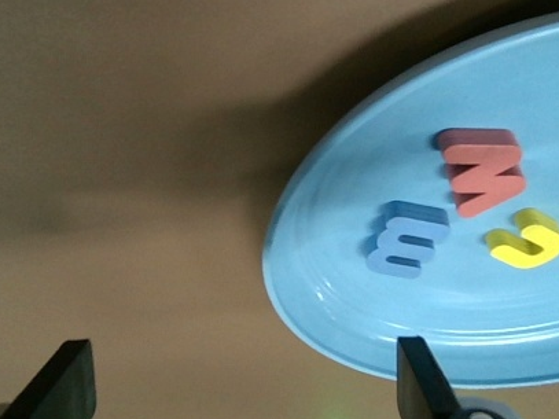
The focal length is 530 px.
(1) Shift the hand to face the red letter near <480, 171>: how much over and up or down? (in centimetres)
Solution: 7.6 cm to the right and 5.2 cm up to line up with the red letter near <480, 171>.
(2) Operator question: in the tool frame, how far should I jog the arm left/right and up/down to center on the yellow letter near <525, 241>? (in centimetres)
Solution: The in-plane displacement from the gripper axis to the yellow letter near <525, 241> amounts to 10.5 cm to the right and 2.1 cm up.
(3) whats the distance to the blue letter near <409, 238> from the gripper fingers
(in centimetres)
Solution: About 7.6 cm.
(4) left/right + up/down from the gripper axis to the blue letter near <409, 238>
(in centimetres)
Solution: In the gripper's own frame, pointing the fingers straight at the blue letter near <409, 238> calls for a shift of 6.0 cm to the right and 2.3 cm up.
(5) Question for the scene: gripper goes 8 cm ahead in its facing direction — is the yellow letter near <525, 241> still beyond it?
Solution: No
